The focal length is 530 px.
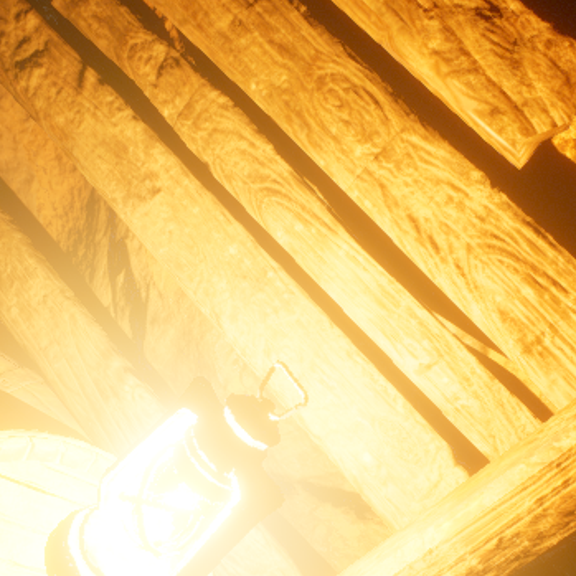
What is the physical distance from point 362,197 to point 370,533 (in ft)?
4.07

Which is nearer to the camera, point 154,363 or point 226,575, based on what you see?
point 226,575

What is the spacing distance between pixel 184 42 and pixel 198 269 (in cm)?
92

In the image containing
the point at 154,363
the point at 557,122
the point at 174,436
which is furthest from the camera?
the point at 154,363

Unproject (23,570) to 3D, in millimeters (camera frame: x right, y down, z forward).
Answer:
(-421, 449, 783)

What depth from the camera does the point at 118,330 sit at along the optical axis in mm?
2157

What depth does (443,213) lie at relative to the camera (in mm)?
1269

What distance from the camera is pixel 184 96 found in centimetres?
156

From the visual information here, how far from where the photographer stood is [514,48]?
1242 mm

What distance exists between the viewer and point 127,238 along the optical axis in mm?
2119

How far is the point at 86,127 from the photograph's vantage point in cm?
166

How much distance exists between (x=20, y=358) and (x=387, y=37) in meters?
2.07

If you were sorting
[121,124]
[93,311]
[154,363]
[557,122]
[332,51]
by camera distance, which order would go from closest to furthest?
1. [557,122]
2. [332,51]
3. [121,124]
4. [154,363]
5. [93,311]

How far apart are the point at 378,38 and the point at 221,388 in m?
1.19

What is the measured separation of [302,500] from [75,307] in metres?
1.11

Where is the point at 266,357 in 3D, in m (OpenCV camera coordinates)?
(-0.06, 0.19, 1.39)

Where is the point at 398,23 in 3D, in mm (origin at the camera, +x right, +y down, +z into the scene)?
(257, -590, 1339)

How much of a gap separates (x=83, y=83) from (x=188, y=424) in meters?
1.22

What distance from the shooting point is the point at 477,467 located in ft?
5.33

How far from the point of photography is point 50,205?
2541 mm

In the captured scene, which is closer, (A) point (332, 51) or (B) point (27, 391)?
(A) point (332, 51)

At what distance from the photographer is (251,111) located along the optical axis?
1784 mm

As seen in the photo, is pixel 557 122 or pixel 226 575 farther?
pixel 226 575
